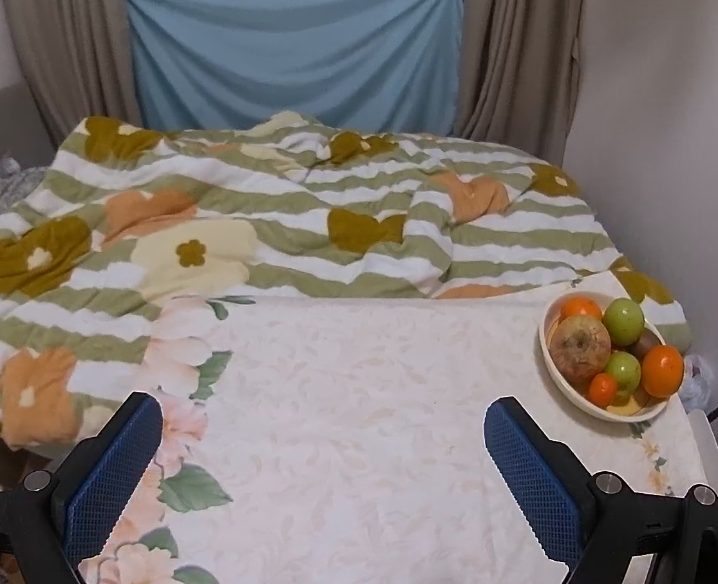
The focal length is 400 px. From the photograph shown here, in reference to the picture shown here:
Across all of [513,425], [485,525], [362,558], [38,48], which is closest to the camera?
[513,425]

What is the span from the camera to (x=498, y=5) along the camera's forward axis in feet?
3.483

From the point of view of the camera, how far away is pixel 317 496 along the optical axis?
12.25 inches

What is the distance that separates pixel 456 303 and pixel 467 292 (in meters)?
0.252

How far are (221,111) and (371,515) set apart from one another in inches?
62.53

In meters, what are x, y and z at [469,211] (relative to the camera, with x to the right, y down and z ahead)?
(0.284, -0.204, 0.970)

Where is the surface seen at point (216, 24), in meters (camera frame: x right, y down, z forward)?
(-0.521, -1.023, 1.193)

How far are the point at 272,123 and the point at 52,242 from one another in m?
0.823

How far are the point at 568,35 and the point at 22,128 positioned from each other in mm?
2079

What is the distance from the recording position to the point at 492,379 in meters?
0.408

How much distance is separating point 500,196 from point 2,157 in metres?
1.654

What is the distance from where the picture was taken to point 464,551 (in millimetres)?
276

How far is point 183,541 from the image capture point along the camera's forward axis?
26.5cm

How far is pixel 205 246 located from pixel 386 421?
0.591 m

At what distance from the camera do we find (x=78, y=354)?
610 mm

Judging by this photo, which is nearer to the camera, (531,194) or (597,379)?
(597,379)

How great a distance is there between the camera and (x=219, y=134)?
1.261m

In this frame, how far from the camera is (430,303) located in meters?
0.498

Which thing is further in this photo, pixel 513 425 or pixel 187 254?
pixel 187 254

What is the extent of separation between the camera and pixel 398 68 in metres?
1.396

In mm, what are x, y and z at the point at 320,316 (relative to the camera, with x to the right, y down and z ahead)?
(-45, 29, 466)

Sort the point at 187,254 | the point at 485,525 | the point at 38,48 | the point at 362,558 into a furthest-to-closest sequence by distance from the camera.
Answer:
the point at 38,48
the point at 187,254
the point at 485,525
the point at 362,558

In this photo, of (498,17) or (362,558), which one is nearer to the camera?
(362,558)
